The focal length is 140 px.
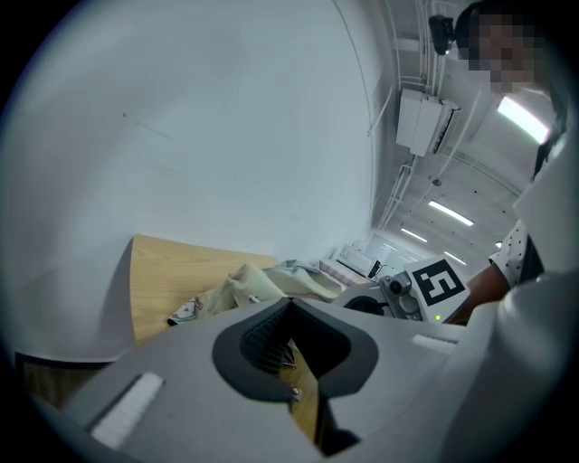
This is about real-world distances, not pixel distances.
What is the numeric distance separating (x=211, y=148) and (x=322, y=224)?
92.9 cm

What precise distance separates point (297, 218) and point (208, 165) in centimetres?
52.5

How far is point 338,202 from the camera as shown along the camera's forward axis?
44.82 inches

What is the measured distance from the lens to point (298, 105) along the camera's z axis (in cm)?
41.5

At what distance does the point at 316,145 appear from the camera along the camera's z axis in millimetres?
592

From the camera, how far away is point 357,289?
175mm

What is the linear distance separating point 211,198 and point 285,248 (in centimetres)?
53.0

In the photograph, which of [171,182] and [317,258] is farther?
[317,258]

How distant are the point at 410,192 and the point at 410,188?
14.1 centimetres

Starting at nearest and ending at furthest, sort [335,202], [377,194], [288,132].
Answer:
[288,132] < [335,202] < [377,194]

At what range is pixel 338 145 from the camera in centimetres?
73.9

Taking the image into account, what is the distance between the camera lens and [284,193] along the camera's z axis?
588 mm

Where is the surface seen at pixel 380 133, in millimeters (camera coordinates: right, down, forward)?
(1180, -1257, 1338)

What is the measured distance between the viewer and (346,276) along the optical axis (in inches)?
42.33

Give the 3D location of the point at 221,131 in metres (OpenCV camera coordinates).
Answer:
(-0.180, -0.264, 0.294)

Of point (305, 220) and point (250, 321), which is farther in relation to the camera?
point (305, 220)

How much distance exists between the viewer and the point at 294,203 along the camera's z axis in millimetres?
678

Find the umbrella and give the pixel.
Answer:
[263,284]
